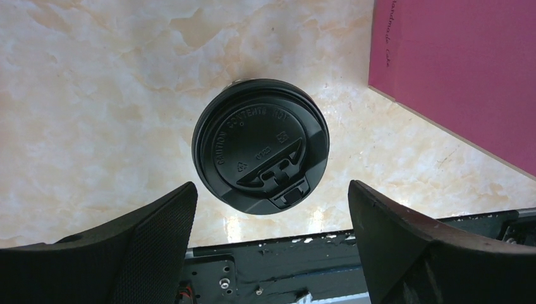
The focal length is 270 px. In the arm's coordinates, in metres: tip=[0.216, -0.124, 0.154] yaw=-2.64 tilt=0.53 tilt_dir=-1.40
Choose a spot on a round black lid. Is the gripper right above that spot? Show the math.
Round black lid: at (261, 140)
Where the gripper would land: (265, 170)
Gap right in the image ≈ -0.002 m
Gap up in the image ≈ 0.019 m
Image right, in the arm's axes = (cos(yaw), sin(yaw)) = (cos(-2.64), sin(-2.64)) = (-0.877, -0.481)
Image up, in the arm's axes = (-sin(yaw), cos(yaw)) = (0.481, -0.877)
Move = gap right · image right + gap up · image up = -0.002 · (-0.877, -0.481) + 0.019 · (0.481, -0.877) = (0.011, -0.016) m
Target = tip + move = (0.216, -0.124) + (0.011, -0.016) = (0.227, -0.140) m
Distance to move = √(0.011² + (-0.016)²) = 0.019 m
Lined up (within 0.02 m)? 0.019 < 0.02, so yes
